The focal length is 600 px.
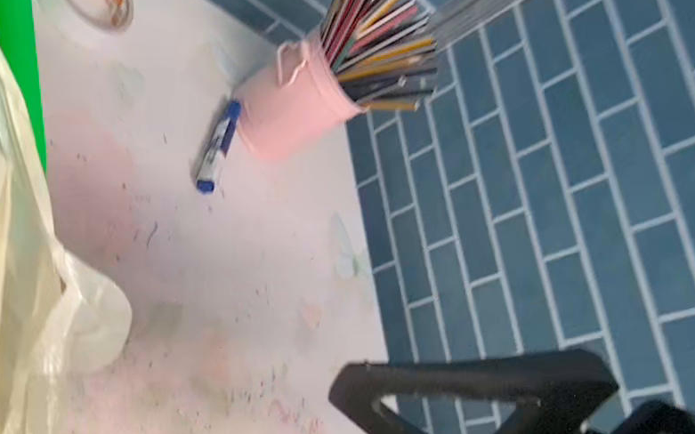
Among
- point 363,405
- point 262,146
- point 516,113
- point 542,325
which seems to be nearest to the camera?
point 363,405

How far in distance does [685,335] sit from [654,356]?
0.099 feet

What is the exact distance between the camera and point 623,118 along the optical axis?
78.6cm

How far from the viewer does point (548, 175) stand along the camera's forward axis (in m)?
0.813

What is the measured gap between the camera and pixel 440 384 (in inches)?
7.02

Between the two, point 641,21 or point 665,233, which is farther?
point 641,21

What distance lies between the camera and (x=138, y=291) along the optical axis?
1.541ft

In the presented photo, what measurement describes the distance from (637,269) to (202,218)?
0.455 metres

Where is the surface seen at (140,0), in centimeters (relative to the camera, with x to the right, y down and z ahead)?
(-21.0, -20.1, 60.7)

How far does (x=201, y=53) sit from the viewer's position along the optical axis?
66.9 cm

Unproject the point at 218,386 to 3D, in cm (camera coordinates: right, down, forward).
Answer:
(-11.2, 14.0, 51.1)

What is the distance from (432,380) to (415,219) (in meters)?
0.712

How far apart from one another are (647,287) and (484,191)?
0.201 m

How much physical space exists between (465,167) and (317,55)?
308 mm

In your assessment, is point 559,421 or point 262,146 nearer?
point 559,421

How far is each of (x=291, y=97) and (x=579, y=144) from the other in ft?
1.115

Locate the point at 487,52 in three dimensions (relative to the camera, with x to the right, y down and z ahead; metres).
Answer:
(0.152, -0.181, 0.888)

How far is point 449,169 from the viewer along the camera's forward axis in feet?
2.875

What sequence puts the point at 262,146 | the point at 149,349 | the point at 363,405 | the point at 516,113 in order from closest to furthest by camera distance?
the point at 363,405 → the point at 149,349 → the point at 262,146 → the point at 516,113

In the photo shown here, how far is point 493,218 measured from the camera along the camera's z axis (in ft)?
2.733

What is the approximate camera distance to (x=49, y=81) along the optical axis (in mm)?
468

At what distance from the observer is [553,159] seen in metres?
0.815

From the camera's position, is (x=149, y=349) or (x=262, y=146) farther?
(x=262, y=146)
